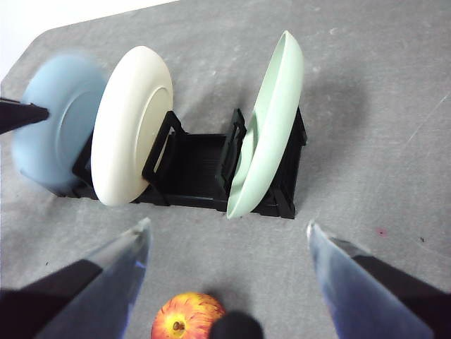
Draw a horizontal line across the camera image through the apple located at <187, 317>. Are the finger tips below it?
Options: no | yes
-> no
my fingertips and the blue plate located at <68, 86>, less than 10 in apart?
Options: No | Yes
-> No
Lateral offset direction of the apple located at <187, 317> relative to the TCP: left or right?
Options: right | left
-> left
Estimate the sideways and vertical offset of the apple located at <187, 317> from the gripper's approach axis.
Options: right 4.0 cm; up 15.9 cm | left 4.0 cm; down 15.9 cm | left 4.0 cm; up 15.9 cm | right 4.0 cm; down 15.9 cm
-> left 4.0 cm; down 15.9 cm
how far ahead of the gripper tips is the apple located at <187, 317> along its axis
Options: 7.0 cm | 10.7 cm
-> 10.7 cm
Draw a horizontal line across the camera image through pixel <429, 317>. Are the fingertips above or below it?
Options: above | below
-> above
